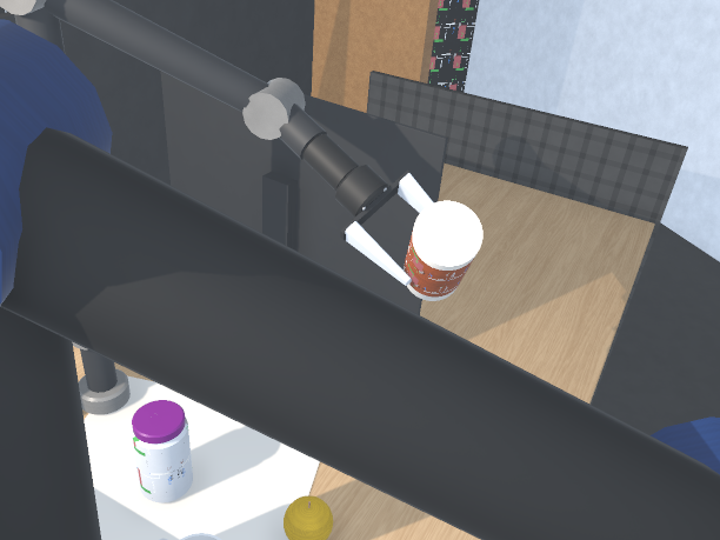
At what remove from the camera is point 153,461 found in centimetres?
84.4

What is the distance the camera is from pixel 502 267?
146.1 centimetres

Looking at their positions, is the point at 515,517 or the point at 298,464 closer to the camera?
the point at 515,517

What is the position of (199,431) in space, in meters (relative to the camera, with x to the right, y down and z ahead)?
(-0.243, 0.244, 1.005)

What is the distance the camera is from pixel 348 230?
0.746 metres

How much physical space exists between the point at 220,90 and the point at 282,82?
0.079 metres

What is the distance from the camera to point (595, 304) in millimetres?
1372

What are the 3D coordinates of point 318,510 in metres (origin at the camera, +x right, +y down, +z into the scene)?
(-0.053, 0.303, 0.839)

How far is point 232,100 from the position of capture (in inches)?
30.69

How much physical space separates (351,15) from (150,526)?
5.600 feet

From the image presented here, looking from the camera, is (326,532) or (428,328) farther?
(326,532)

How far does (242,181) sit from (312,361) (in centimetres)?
100.1

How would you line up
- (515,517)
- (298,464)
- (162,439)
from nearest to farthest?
(515,517)
(162,439)
(298,464)

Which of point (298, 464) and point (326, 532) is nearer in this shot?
point (326, 532)

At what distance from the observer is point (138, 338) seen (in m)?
0.222

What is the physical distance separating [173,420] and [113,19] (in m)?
0.482

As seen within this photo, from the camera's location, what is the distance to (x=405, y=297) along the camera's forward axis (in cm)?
109.8

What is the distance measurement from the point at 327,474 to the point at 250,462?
11.4 centimetres

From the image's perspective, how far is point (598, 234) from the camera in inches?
63.79

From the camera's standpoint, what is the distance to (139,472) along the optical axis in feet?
2.861

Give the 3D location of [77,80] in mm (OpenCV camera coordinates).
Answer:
(-112, -75, 262)

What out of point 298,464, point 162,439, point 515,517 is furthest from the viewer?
point 298,464

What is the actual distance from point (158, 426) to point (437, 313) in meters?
0.628
